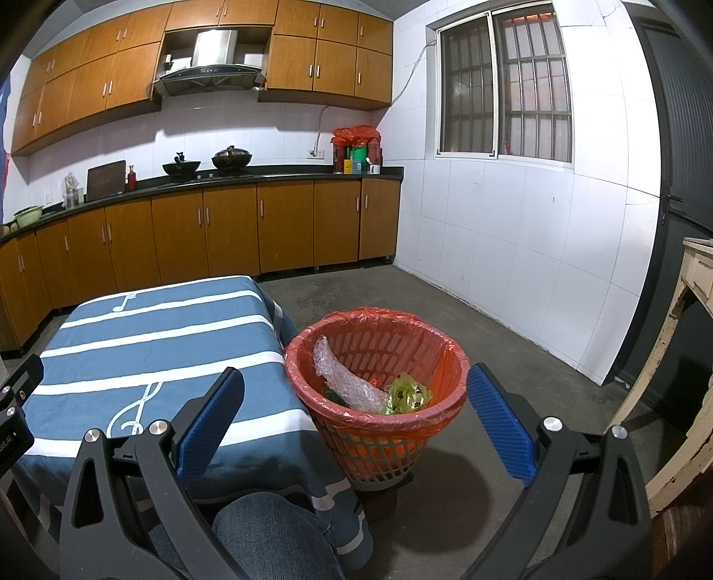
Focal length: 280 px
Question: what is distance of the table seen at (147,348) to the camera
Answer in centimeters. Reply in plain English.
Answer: The range from the camera to the table seen at (147,348) is 36.6 cm.

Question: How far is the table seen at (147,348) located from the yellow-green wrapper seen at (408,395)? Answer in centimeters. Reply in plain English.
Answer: A straight line from the table seen at (147,348) to the yellow-green wrapper seen at (408,395) would be 46.9 cm long.

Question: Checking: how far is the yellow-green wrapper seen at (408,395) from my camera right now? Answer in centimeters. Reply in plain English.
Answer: The distance between the lens and the yellow-green wrapper seen at (408,395) is 45.8 cm.

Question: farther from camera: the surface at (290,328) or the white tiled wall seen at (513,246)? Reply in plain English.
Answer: Of the surface at (290,328) and the white tiled wall seen at (513,246), the one farther from the camera is the white tiled wall seen at (513,246).

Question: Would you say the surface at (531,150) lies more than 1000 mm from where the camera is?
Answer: Yep

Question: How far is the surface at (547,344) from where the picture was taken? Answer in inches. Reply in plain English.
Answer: From the lens, the surface at (547,344) is about 48.0 in away.

